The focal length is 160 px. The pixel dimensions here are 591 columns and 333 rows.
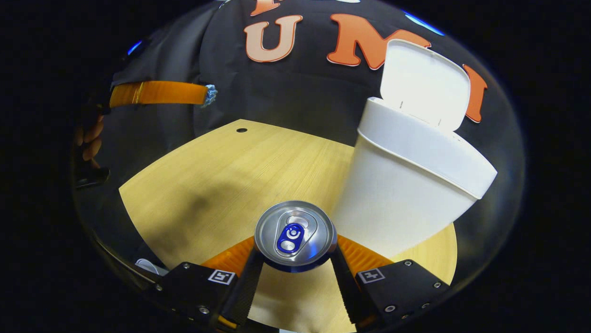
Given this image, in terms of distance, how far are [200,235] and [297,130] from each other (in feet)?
2.04

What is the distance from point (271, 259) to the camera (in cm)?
9.2

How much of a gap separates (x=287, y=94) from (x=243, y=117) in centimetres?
25.7

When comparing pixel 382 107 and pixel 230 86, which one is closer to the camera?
pixel 382 107

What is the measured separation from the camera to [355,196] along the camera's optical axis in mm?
197

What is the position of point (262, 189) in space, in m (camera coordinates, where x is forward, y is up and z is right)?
(0.380, -0.067, -0.084)

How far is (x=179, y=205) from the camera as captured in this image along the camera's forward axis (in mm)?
292

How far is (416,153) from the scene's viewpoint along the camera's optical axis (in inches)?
4.60

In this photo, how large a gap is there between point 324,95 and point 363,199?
19.54 inches

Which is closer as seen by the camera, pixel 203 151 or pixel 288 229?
pixel 288 229

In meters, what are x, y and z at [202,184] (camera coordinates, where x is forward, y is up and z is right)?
(0.367, -0.054, -0.262)

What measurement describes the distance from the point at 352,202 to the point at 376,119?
0.14 m

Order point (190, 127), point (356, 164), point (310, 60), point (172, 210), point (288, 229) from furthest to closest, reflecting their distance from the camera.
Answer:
point (190, 127), point (310, 60), point (172, 210), point (356, 164), point (288, 229)

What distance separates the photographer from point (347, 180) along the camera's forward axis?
0.21m

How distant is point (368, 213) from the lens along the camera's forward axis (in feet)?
0.63

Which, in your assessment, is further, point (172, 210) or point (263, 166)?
point (263, 166)

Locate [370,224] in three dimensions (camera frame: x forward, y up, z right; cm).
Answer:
(19.7, -10.0, 11.7)

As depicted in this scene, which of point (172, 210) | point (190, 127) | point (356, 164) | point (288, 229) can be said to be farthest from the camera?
point (190, 127)

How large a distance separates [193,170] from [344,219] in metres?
0.46

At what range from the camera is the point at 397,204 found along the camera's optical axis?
6.22 inches

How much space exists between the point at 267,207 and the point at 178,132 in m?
0.75

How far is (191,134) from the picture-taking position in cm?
68.2

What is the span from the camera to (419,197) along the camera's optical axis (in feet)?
0.44
